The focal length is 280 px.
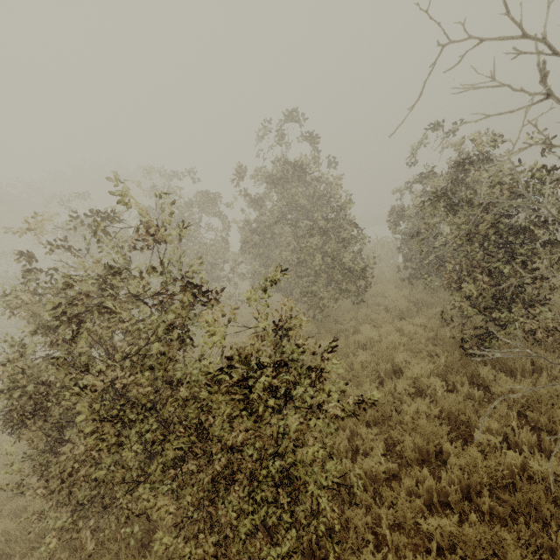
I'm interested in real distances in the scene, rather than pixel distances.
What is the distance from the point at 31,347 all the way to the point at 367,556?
4869 mm

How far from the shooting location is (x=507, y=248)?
5246mm

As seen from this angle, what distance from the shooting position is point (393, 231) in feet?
37.5

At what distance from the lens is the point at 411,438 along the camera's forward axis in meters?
4.53

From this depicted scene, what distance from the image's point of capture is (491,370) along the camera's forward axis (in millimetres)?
5562

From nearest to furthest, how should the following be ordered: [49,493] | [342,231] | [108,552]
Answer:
[49,493] → [108,552] → [342,231]

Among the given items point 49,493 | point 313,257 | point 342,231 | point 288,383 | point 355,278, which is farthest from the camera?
point 313,257

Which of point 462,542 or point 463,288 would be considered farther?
point 463,288

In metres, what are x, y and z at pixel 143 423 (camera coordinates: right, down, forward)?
(-1.19, 1.25, 2.45)

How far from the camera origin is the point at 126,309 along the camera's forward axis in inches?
127

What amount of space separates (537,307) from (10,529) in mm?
10233

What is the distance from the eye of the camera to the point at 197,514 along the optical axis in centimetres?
297

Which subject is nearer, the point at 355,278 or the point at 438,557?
the point at 438,557

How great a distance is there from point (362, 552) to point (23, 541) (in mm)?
5388

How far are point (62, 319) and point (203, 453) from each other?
7.09 ft

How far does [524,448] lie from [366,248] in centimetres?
1592

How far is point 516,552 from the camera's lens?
2973 mm

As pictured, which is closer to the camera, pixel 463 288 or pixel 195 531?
pixel 195 531

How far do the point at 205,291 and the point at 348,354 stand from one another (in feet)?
18.8

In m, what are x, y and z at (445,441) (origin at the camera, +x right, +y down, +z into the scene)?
(2.63, 2.56, 4.45)

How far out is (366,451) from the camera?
484cm

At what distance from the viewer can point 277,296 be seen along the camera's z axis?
15508mm

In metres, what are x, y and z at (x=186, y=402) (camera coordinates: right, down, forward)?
(-0.97, 1.27, 2.92)
